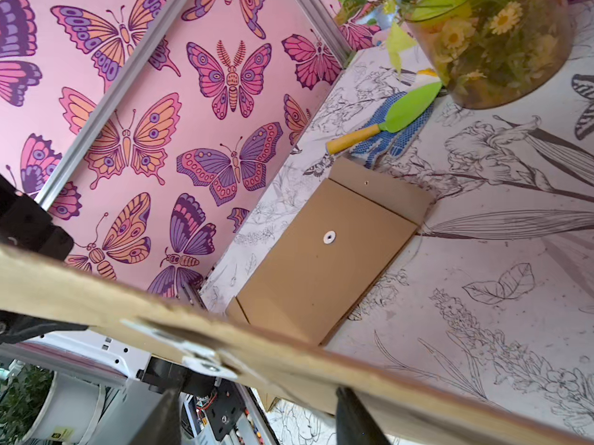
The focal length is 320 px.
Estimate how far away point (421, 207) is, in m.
0.45
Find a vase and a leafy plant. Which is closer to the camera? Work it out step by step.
Vase: pixel (497, 42), depth ≈ 38.4 cm
Leafy plant: pixel (21, 404), depth ≈ 75.8 cm
Comparison: 38.4 < 75.8
Closer: vase
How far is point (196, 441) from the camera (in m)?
0.56
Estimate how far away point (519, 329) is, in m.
0.32
